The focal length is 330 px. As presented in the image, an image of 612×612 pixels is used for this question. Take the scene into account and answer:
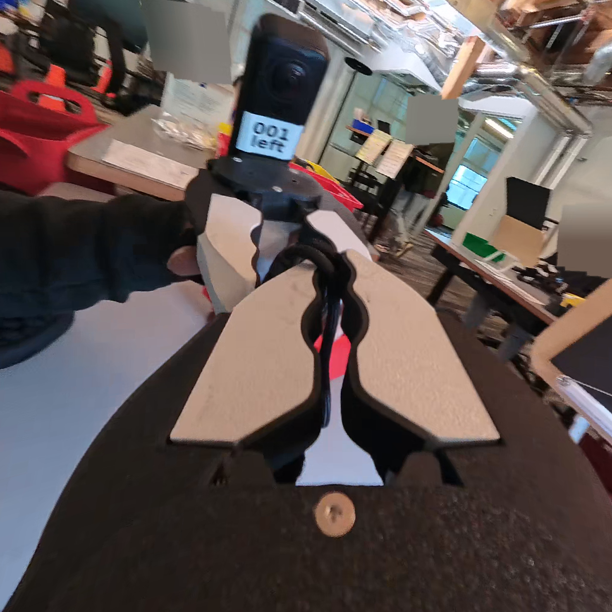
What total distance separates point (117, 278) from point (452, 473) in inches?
12.08

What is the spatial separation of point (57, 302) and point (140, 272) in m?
0.08

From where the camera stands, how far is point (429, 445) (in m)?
0.06

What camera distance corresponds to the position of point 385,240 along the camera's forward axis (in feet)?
13.82

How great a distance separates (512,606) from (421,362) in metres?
0.04

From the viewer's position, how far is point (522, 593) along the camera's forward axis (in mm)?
43

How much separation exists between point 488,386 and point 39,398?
1.187 feet

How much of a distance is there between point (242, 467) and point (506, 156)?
19.050 ft

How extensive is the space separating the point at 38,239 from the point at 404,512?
0.33 m

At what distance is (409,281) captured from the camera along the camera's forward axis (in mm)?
3612

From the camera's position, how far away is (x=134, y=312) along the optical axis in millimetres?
445

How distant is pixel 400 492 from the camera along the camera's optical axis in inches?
2.09

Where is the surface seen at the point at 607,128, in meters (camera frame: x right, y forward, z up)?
(4.048, 3.901, 2.392)

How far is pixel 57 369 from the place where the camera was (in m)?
0.34

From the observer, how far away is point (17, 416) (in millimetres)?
296

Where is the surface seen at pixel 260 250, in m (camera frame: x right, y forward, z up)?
(-0.027, 0.210, 0.036)

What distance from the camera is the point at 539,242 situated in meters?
1.75

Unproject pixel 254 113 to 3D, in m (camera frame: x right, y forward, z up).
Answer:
(-0.031, 0.201, 0.121)
